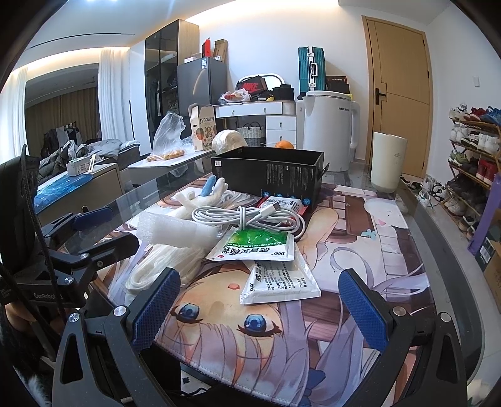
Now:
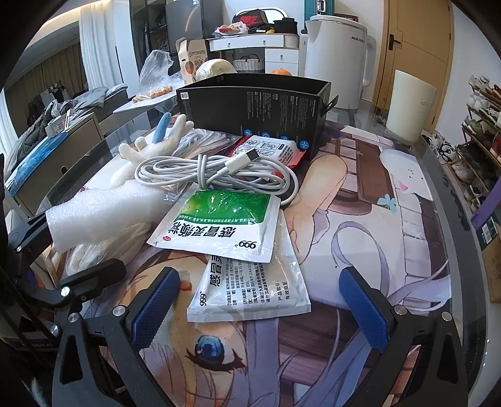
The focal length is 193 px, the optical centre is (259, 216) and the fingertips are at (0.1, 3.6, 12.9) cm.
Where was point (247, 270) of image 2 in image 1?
[277, 273]
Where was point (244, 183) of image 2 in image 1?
[269, 226]
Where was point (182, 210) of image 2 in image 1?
[228, 241]
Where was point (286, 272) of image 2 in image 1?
[303, 273]
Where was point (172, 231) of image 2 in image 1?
[224, 252]
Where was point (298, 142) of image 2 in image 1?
[302, 200]
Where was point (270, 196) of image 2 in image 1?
[287, 233]
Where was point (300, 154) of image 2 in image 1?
[304, 208]
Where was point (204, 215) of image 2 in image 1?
[246, 243]
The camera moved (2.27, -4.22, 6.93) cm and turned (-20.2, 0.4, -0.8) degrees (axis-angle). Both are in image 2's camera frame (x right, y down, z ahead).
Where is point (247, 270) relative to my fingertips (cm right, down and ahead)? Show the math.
In image 1: (277, 273)
Lens distortion: small
With the camera's turn undone = (277, 273) rotated by (20.2, -0.4, 0.8) degrees = (275, 204)
Parallax in y = 204 - 270 = -66 px
Pixels from centre = 204 - 216 = -12 px
Depth = (focal length * move down - pixels from centre * move ahead) / parallax = (193 * (-4.22) - (-12) * 6.93) / (-66) = (-814.46 - (-83.16)) / (-66) = -731.3 / (-66) = 11.1 cm
Right of the camera = (x - centre x) * depth / focal length = (247 - 259) * 11.1 / 193 = -0.7 cm
Down from the camera = (y - centre y) * depth / focal length = (270 - 216) * 11.1 / 193 = 3.1 cm
From the fingertips = (right, down, depth) - fingertips = (-0.7, 3.1, 11.1) - (0.1, 3.6, 12.9) = (-0.8, -0.5, -1.8) cm
If I closed now, would that point be between the fingertips? yes
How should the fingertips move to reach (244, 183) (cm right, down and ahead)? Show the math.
In image 1: (269, 226)
Lens distortion: small
With the camera's turn undone = (269, 226) rotated by (20.2, -0.4, 0.8) degrees = (268, 156)
Parallax in y = 156 - 183 = -27 px
Pixels from centre = 156 - 216 = -60 px
Depth = (focal length * move down - pixels from centre * move ahead) / parallax = (193 * (-4.22) - (-60) * 6.93) / (-27) = (-814.46 - (-415.8)) / (-27) = -398.66 / (-27) = 14.8 cm
Right of the camera = (x - centre x) * depth / focal length = (244 - 259) * 14.8 / 193 = -1.2 cm
Down from the camera = (y - centre y) * depth / focal length = (183 - 216) * 14.8 / 193 = -2.5 cm
From the fingertips = (right, down, depth) - fingertips = (-1.2, -2.5, 14.8) - (0.1, 3.6, 12.9) = (-1.3, -6.1, 1.9) cm
If I closed now, would that point be between the fingertips? no
